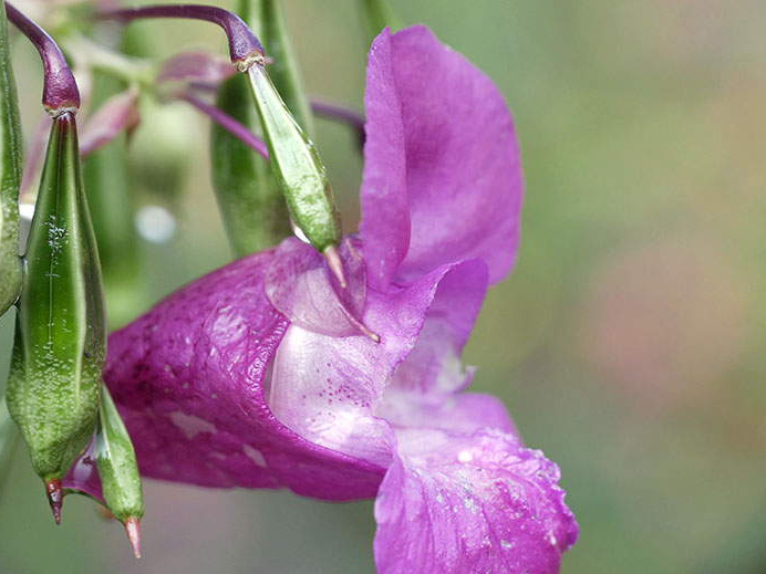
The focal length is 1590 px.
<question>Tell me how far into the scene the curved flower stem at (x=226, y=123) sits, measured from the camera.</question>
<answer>0.109 meters.</answer>
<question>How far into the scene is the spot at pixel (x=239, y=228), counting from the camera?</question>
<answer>0.111 meters.</answer>
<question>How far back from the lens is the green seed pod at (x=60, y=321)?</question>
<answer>0.092 meters.</answer>
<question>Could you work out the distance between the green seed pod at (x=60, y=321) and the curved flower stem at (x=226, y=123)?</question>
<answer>0.024 meters.</answer>
